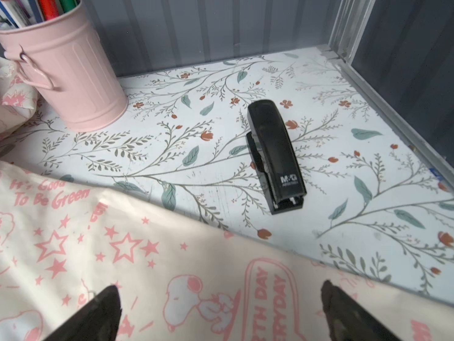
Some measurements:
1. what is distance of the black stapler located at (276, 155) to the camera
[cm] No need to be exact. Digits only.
19
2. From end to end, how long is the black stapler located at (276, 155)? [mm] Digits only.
108
